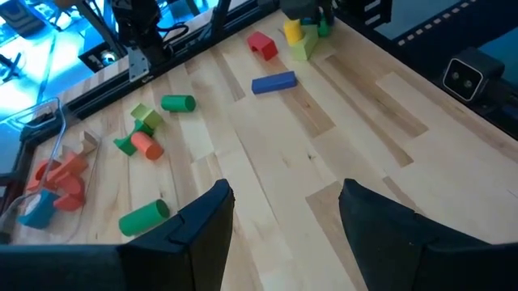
Does the hand's line of travel pass the green block near x=303, y=48 at a distance of 0.04 meters or less?
Options: No | Yes
-> No
how far is the green block near x=303, y=48 in front of gripper along the direction its pointing
Options: 0.389 meters | 1.861 meters | 0.850 meters | 4.072 meters
-> 0.389 meters
